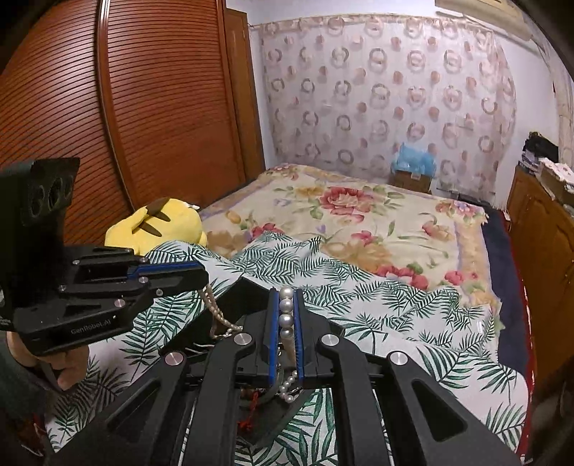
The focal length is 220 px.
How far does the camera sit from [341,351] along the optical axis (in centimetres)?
7.2

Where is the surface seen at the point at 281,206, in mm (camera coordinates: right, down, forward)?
(-21, -173, 1067)

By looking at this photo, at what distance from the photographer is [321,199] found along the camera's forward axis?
1.100 meters

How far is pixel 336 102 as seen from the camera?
1.627 metres

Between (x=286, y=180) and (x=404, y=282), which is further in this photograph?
(x=286, y=180)

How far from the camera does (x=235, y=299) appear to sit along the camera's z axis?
24.0 centimetres

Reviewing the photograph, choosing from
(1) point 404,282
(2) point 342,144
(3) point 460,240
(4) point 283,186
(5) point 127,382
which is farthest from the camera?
(2) point 342,144

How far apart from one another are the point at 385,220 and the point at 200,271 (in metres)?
0.917

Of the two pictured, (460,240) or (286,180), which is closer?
(460,240)

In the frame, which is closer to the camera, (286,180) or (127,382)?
(127,382)

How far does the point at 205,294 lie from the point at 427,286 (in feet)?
2.150

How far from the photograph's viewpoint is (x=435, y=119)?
4.191ft

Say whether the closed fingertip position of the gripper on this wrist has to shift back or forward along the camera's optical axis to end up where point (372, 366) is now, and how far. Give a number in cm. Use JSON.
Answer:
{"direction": "back", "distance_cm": 6.0}

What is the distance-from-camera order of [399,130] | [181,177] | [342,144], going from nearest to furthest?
[181,177] → [399,130] → [342,144]

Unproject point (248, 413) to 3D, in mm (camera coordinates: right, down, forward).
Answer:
(-35, 159, 158)

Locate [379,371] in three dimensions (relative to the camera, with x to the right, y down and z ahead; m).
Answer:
(0.035, 0.048, 0.066)

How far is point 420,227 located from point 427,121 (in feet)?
3.887

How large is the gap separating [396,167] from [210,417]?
6.387 ft

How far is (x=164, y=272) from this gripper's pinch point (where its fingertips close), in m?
0.087

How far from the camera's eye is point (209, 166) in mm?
1098

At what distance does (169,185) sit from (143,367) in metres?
0.906

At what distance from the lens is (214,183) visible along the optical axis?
1.164 m

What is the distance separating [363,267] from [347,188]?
2.078 feet

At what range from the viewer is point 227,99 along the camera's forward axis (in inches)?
40.82

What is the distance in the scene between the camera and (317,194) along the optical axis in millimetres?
1149

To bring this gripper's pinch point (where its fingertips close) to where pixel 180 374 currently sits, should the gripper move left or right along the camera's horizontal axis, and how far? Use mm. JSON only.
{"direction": "left", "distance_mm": 36}

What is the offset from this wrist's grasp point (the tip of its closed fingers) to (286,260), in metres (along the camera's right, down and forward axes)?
(0.001, 0.019, 0.550)
